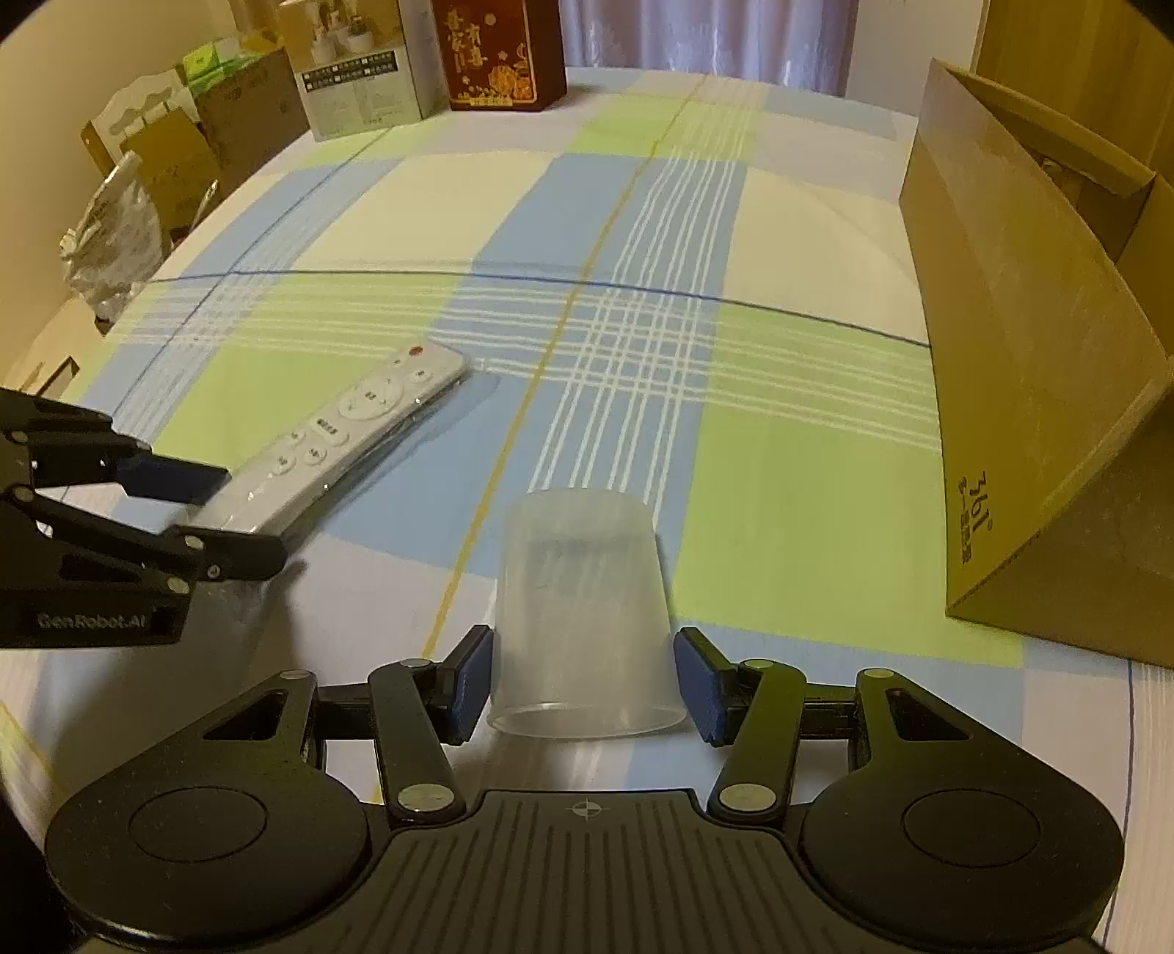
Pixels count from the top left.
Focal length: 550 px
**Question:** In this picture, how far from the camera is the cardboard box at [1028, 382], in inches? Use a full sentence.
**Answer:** The depth of the cardboard box at [1028, 382] is 5.2 inches.

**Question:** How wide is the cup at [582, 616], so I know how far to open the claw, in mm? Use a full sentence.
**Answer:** Width-wise, the cup at [582, 616] comes in at 46 millimetres.

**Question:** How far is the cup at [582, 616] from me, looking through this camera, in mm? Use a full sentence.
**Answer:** From where the picture was taken, the cup at [582, 616] is about 132 millimetres away.

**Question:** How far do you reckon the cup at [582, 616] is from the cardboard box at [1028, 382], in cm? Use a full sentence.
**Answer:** A straight line from the cup at [582, 616] to the cardboard box at [1028, 382] would be 15.8 centimetres long.

